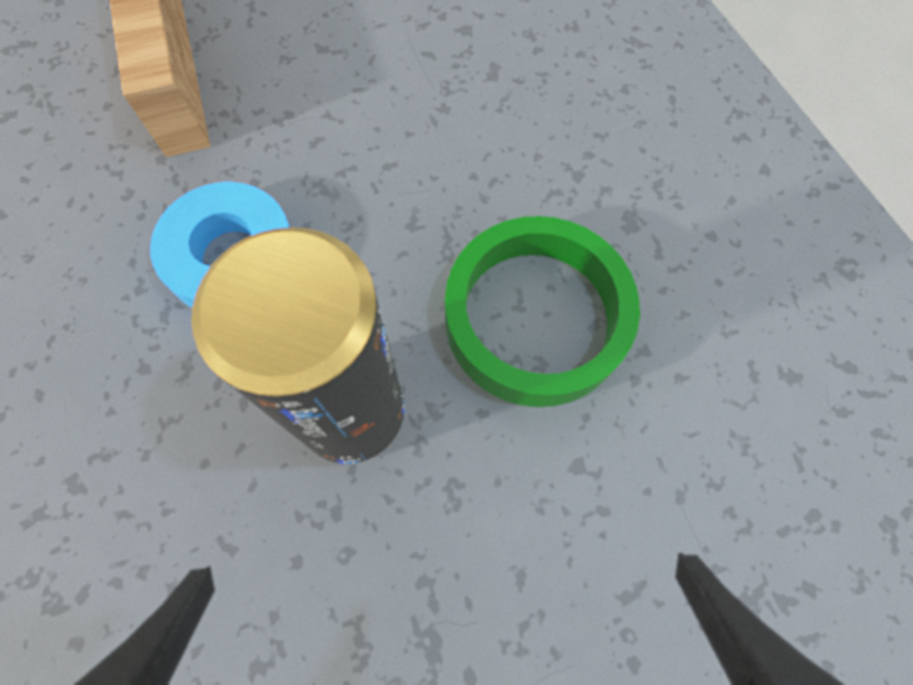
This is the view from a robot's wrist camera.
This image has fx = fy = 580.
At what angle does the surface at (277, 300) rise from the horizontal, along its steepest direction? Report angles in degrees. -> 0
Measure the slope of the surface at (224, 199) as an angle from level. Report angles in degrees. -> 0
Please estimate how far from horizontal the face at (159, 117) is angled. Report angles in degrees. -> 90
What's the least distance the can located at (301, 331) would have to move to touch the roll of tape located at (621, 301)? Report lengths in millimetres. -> 32
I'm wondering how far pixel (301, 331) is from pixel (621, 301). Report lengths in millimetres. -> 178
